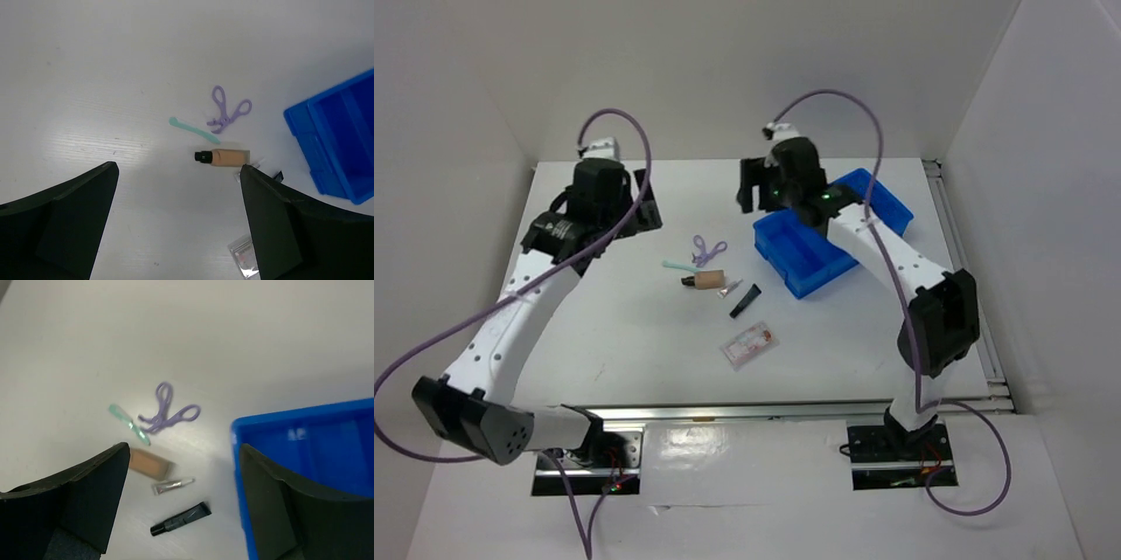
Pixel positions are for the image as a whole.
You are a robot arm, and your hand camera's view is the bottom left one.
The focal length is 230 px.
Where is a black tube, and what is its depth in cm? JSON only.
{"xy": [180, 518], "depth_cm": 34.5}
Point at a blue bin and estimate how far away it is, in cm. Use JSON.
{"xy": [309, 455], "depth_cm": 33.2}
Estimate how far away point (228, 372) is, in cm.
38.2
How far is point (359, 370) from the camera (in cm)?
33.8
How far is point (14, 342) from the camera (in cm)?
49.9
